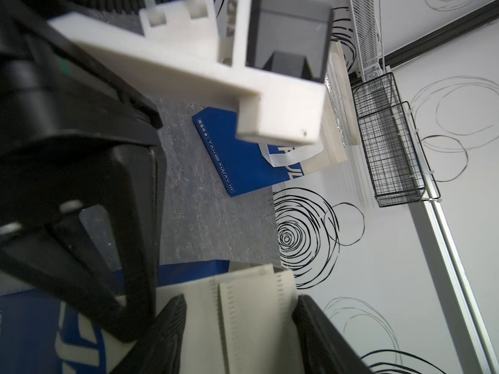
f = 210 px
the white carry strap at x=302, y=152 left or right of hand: right
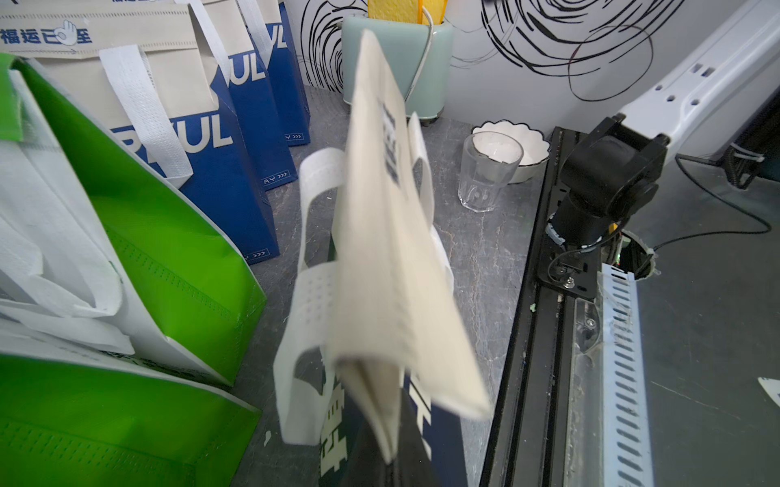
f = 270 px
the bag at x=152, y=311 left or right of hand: left
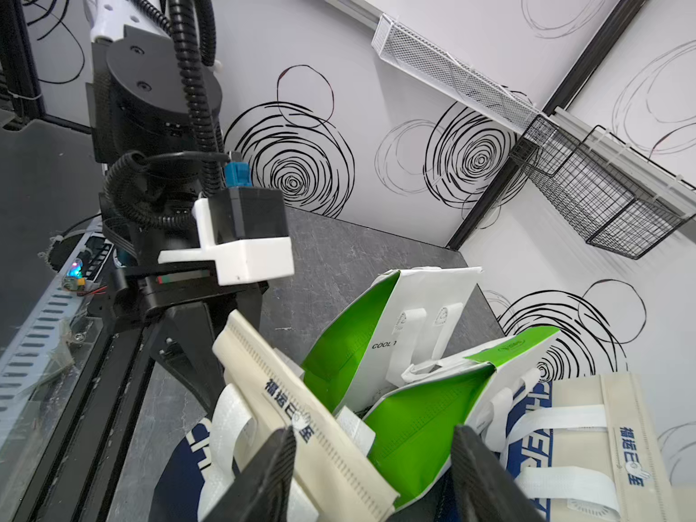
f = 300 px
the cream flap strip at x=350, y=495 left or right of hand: left
